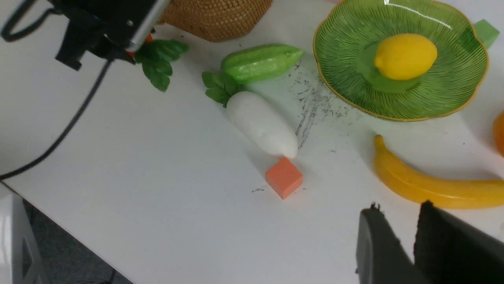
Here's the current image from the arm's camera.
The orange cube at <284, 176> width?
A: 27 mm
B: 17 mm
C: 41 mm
C: 41 mm
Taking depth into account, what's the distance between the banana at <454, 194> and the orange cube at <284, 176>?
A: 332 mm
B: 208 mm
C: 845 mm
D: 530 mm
B: 208 mm
